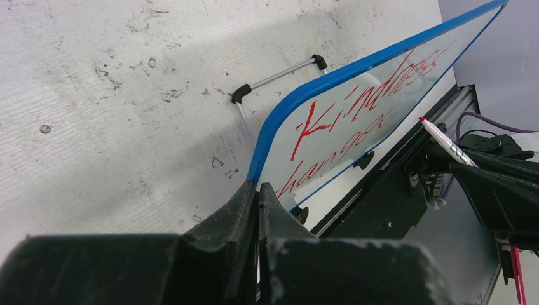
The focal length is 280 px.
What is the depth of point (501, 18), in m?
0.589
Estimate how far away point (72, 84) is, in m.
0.209
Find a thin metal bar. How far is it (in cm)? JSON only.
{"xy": [309, 61], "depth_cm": 35.9}
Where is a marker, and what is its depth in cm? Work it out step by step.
Location: (442, 139)
Edges: (420, 117), (469, 165)
Apparent size = sqrt((469 - 420)**2 + (165 - 117)**2) = 69 px
True size ~ 7.0 cm
Distance = focal length * true size / apparent size = 280 * 7.0 / 69 = 28.4 cm
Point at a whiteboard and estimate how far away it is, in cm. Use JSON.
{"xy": [339, 114], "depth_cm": 16.6}
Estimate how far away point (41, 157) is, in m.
0.198
